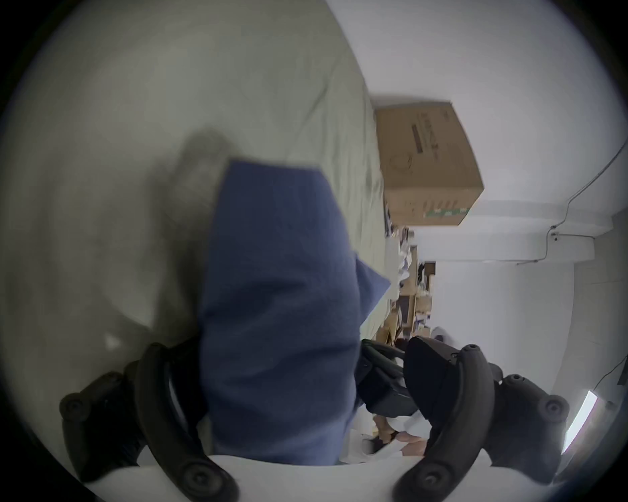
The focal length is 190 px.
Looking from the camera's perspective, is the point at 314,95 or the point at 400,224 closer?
the point at 314,95

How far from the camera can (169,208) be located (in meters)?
0.06

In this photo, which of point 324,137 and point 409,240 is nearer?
point 324,137

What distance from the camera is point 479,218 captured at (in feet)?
6.02

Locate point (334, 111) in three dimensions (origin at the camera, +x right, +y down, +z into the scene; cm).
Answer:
(2.9, -20.0, 22.5)

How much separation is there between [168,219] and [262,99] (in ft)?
0.33

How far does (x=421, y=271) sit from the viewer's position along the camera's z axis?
2.35 metres

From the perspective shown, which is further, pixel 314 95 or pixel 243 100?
pixel 314 95

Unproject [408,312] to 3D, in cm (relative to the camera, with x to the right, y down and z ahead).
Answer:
(117.6, 76.7, 211.5)

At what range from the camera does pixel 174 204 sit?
6.4 centimetres

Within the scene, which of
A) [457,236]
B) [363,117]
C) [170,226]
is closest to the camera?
[170,226]

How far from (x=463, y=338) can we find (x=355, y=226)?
10.851ft

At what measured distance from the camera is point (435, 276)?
8.610 feet

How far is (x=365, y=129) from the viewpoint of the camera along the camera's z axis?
1.464 feet

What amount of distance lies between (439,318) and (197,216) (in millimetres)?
3290

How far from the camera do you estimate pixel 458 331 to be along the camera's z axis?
7.421ft

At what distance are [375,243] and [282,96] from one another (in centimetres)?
45.1

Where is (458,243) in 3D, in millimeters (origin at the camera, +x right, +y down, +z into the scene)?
(2347, -127, 2517)

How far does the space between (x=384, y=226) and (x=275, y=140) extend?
753 millimetres

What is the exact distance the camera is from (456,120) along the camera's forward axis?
68.0cm

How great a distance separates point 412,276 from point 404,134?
1369 millimetres

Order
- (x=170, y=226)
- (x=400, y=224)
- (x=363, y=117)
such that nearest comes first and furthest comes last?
(x=170, y=226)
(x=363, y=117)
(x=400, y=224)

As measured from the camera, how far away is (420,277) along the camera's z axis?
231.0cm
